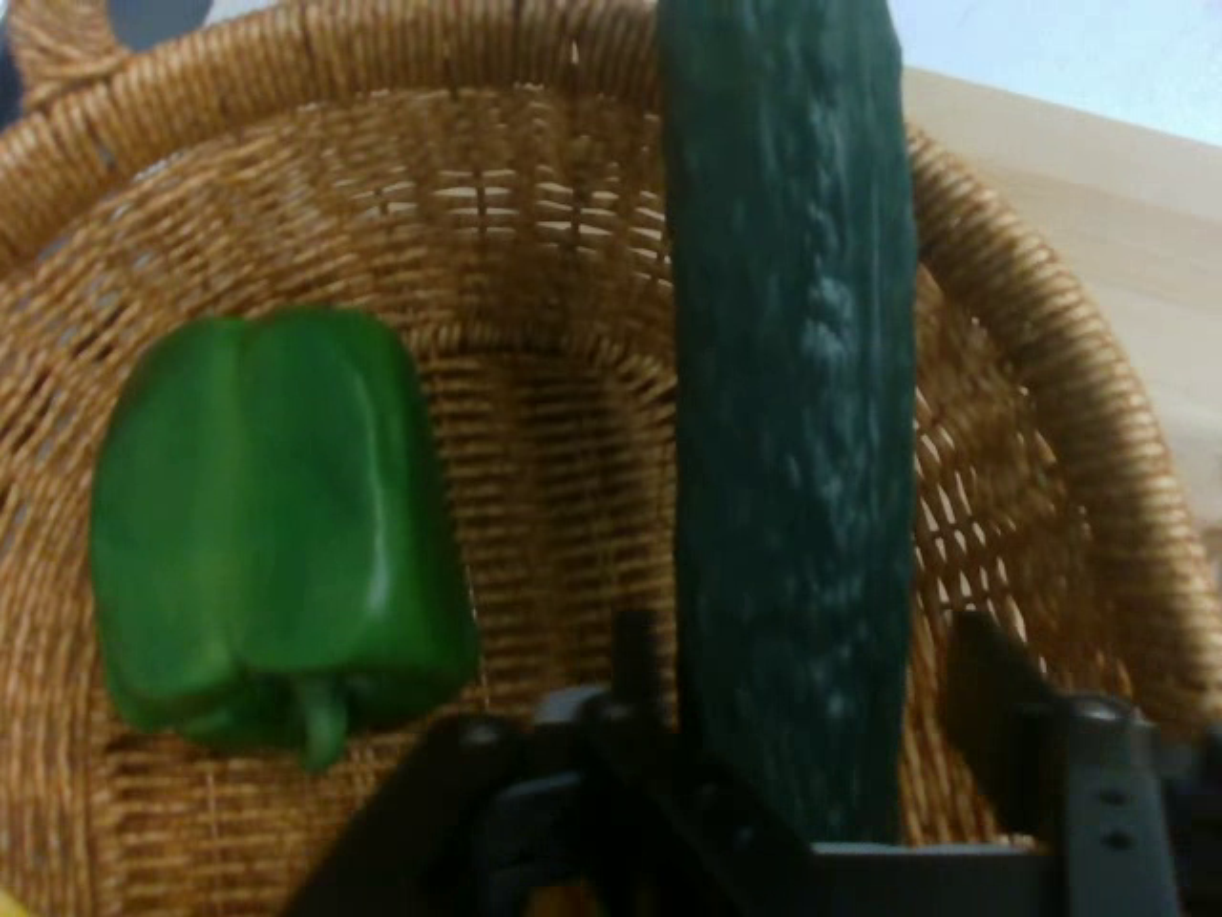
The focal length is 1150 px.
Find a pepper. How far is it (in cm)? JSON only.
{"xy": [268, 526], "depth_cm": 21.1}
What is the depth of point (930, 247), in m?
0.21
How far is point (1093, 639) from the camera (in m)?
0.20
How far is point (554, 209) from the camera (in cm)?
25.4
